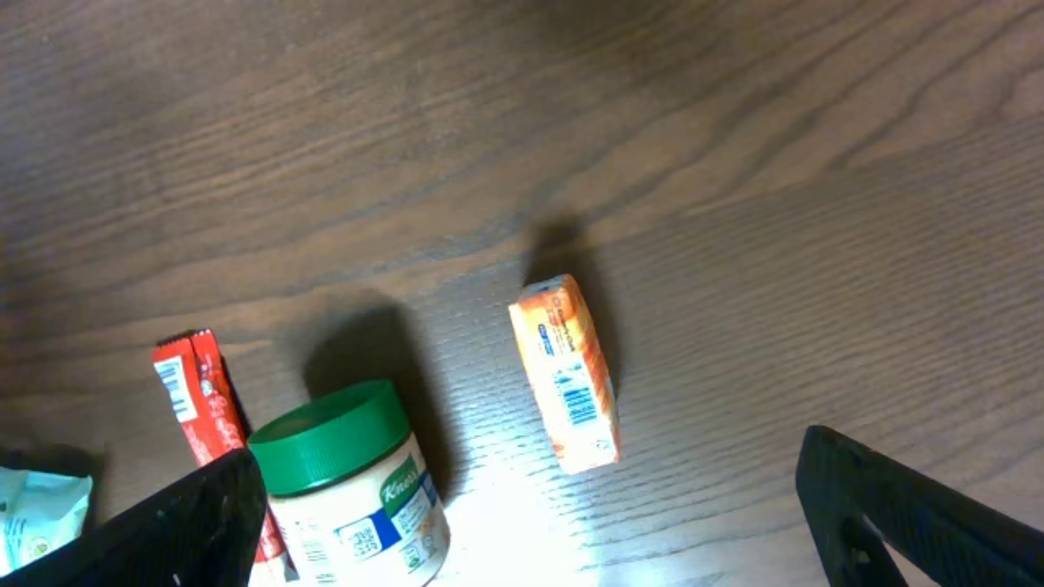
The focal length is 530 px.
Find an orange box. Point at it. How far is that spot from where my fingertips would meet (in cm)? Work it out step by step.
Where the fingertips would meet: at (515, 485), depth: about 9.5 cm
Orange box: at (557, 336), depth: about 20.6 cm
Ahead = object depth - fingertip depth = 20.6 - 9.5 = 11.1 cm
Right of the fingertips: about 1.6 cm
Down from the fingertips: about -1.7 cm
Total distance = sqrt(ahead^2 + right^2 + down^2) = sqrt(11.1^2 + 1.6^2 + (-1.7)^2) = 11.3 cm
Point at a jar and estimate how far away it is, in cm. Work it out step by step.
Location: (353, 498)
Edge pixels: (279, 528), (424, 470)
Apparent size = sqrt((424 - 279)^2 + (528 - 470)^2) = 156 px
Physical size: about 6.2 cm
Depth = focal length * physical size / apparent size = 530 * 6.2 / 156 = 21.1 cm
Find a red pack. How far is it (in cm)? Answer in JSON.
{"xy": [186, 356], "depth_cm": 26.9}
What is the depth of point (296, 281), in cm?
26.5
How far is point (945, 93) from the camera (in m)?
0.234
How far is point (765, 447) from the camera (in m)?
0.259
